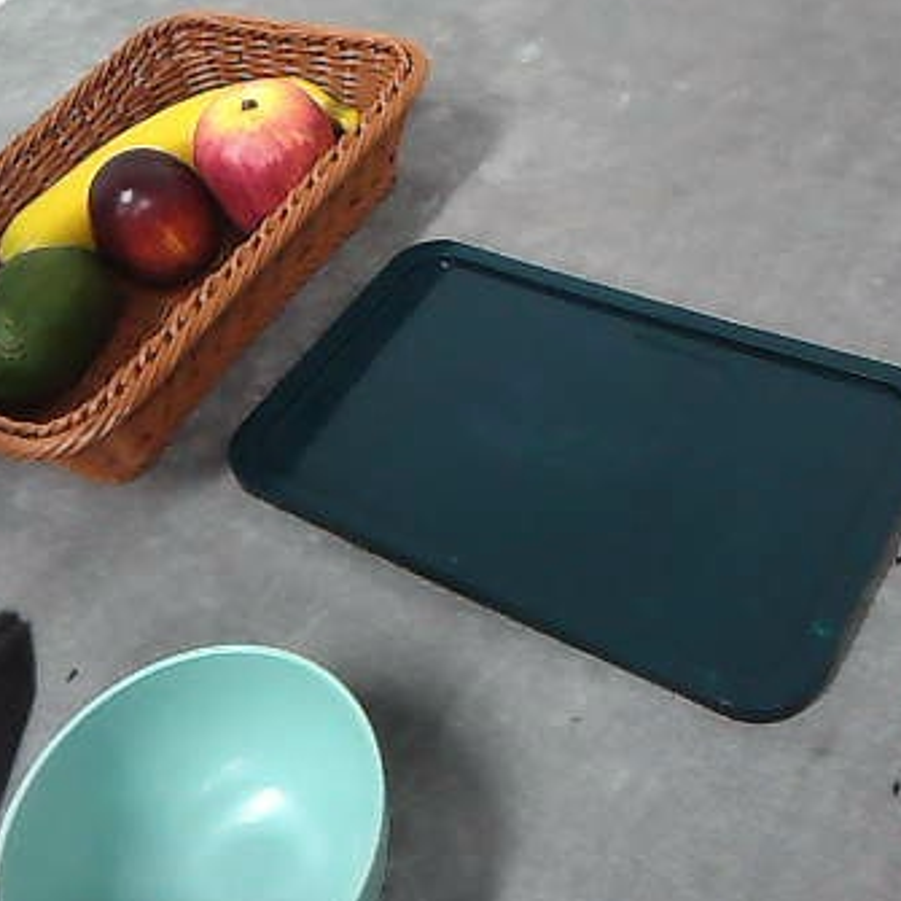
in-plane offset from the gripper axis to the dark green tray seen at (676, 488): 3.0in to the right / 5.8in down
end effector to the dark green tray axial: 12.6in
